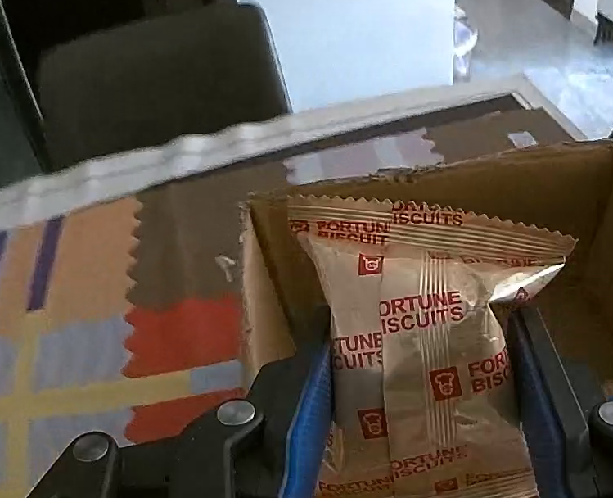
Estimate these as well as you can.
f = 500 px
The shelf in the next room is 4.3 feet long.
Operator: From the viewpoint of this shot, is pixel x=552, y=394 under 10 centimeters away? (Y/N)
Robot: Y
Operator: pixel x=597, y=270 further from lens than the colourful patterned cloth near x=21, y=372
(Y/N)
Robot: N
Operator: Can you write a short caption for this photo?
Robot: A robot gripper holds a gold packet with red print over an open cardboard box.
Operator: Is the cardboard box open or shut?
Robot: Open at the top
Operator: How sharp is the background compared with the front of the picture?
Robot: The background is softer and blurrier than the things at the front.
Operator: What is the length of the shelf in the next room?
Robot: The shelf in the next room is 4.3 feet long.
